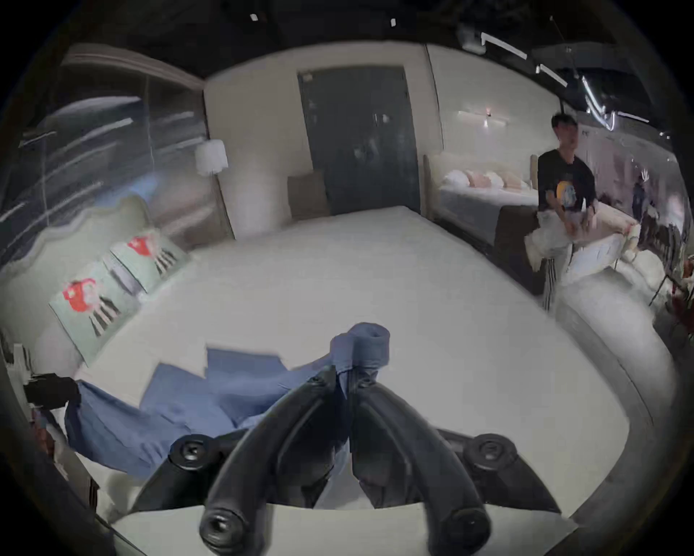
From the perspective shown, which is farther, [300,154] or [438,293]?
[300,154]

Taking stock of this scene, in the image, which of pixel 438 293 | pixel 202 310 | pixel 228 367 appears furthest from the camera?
pixel 202 310

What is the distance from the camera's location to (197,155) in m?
1.505

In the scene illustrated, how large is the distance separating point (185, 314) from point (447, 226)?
2.728 m

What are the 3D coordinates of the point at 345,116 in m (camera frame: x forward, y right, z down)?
(2.129, -0.021, -2.118)

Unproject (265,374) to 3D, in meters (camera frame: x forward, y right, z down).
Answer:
(0.320, -0.144, 0.168)

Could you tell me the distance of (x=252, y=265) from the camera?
2.567 ft

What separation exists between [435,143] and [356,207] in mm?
1514

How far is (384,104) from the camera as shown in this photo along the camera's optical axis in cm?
206.1

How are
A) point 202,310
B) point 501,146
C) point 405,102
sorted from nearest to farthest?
point 202,310
point 405,102
point 501,146

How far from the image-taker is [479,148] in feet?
7.606

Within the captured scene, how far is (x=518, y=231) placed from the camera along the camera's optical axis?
3.752 feet

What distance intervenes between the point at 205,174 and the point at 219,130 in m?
0.983

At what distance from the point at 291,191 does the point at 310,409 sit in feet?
6.659

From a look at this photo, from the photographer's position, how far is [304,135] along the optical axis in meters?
2.208

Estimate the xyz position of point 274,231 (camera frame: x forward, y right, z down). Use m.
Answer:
(1.219, -0.453, -0.299)

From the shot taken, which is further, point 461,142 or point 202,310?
point 461,142

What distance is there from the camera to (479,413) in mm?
207

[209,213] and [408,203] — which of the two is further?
[408,203]

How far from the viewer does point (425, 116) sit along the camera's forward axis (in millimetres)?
2135

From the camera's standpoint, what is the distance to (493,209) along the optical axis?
1396mm

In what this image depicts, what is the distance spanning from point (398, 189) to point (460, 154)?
107.4 cm

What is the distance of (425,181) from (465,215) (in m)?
1.006
